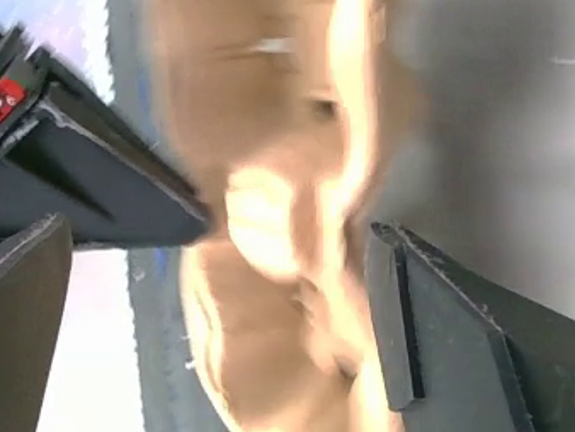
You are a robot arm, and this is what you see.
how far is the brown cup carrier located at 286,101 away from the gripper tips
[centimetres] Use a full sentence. The straight-line distance between the gripper tips and the brown cup carrier located at 286,101 is 11.4 cm.
